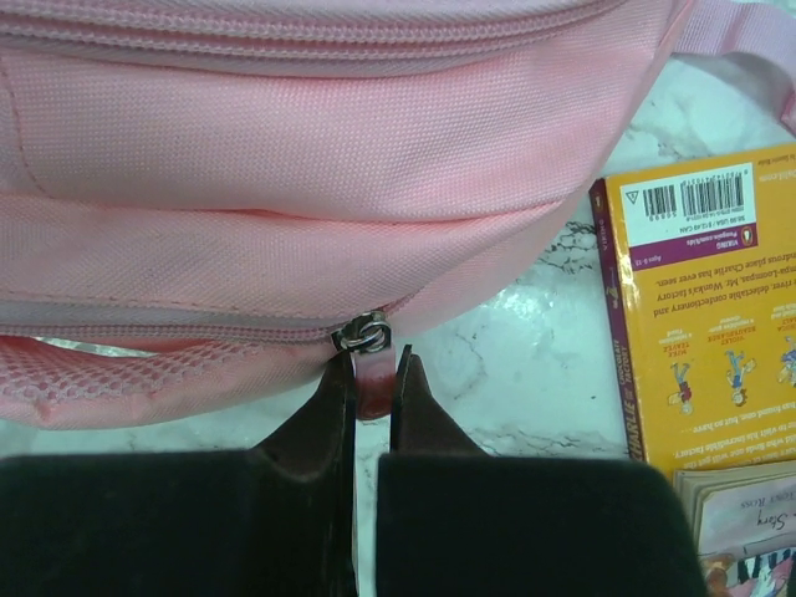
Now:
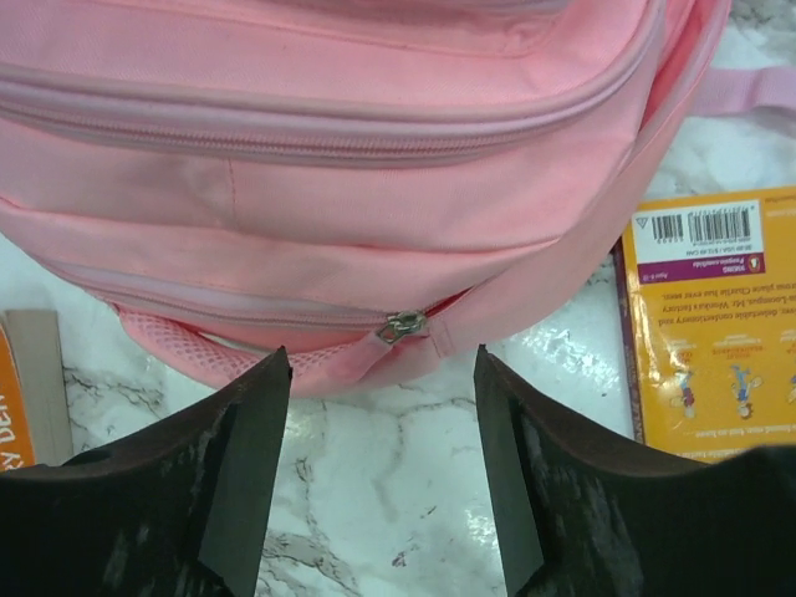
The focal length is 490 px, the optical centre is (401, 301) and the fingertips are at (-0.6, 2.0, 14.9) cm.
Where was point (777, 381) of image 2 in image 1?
[769, 361]
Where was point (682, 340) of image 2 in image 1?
[677, 330]
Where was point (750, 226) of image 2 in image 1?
[743, 194]
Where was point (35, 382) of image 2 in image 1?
out of view
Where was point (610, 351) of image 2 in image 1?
[596, 347]
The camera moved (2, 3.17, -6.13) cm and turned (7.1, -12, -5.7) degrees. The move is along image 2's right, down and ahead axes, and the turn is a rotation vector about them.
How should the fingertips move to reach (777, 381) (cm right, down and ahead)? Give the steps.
In image 1: (769, 361)
Lens distortion: small
Corrected for the turn = (769, 361) rotated by (-7.1, 12, 5.7) degrees = (966, 497)
Parallax in x = 966 - 777 = 189 px
Pixels from centre = 966 - 401 = 565 px
Depth = (focal length * move right - pixels from centre * move ahead) / parallax = (490 * 2 - 565 * (-6.13)) / 189 = (980 - (-3463.45)) / 189 = 4443.45 / 189 = 23.5 cm
Right of the camera: about 18.3 cm
Down from the camera: about 3.9 cm
Offset = (right, down, depth) - fingertips = (18.3, 3.9, 23.5) - (-0.6, 2.0, 14.9) = (18.9, 1.9, 8.6) cm
Between the fingers? no
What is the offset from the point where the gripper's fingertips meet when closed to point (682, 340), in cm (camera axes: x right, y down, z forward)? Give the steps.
In image 1: (677, 330)
Lens distortion: small
Corrected for the turn = (677, 330) rotated by (-7.1, 12, 5.7) degrees = (832, 440)
Parallax in x = 832 - 682 = 150 px
Pixels from centre = 832 - 401 = 431 px
Depth = (focal length * move right - pixels from centre * move ahead) / parallax = (490 * 2 - 431 * (-6.13)) / 150 = (980 - (-2642.03)) / 150 = 3622.03 / 150 = 24.1 cm
Right of the camera: about 14.0 cm
Down from the camera: about 1.9 cm
Offset = (right, down, depth) - fingertips = (14.0, 1.9, 24.1) - (-0.6, 2.0, 14.9) = (14.6, -0.1, 9.2) cm
Between the fingers? no
